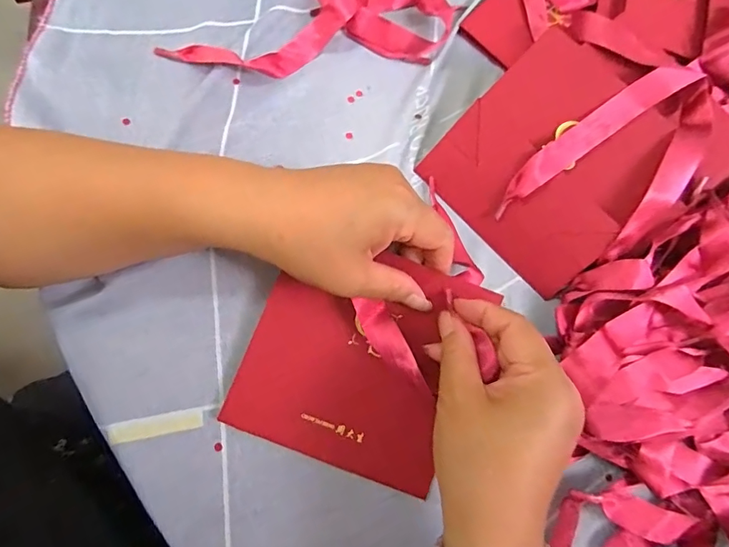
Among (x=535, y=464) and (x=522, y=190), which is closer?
(x=535, y=464)

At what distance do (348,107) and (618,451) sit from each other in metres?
0.313

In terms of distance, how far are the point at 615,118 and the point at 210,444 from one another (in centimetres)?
34.5

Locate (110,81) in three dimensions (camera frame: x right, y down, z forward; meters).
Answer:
(-0.192, -0.145, 0.341)

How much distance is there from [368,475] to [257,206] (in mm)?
181

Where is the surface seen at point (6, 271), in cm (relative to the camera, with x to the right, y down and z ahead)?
(-21.3, -0.1, 26.9)

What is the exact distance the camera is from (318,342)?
0.292 meters

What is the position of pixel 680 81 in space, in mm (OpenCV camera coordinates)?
(214, -130, 307)

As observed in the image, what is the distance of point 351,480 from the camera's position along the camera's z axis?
0.942 feet

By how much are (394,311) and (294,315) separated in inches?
2.54

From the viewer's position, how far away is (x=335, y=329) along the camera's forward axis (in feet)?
0.962

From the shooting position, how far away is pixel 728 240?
295 mm

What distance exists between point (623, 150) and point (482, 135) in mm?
95

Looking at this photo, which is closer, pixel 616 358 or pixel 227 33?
pixel 616 358

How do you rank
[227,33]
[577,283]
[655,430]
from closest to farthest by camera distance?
[655,430]
[577,283]
[227,33]

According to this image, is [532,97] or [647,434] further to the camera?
[532,97]

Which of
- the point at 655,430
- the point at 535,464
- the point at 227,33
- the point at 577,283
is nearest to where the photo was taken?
the point at 535,464

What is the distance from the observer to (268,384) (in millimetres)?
286

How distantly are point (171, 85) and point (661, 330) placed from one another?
39.8cm

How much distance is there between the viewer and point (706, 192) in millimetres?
317

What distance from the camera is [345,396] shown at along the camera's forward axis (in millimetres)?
290

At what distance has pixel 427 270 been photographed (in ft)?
0.924

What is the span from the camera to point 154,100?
1.118 ft
